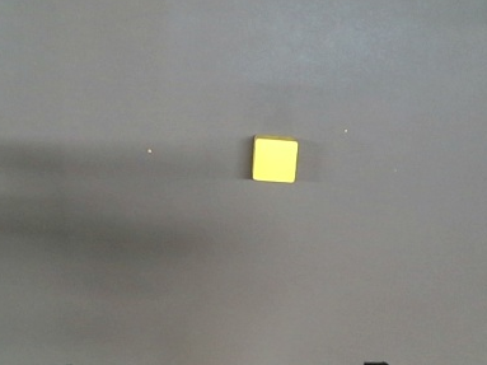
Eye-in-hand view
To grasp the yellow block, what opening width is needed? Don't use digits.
Five centimetres.
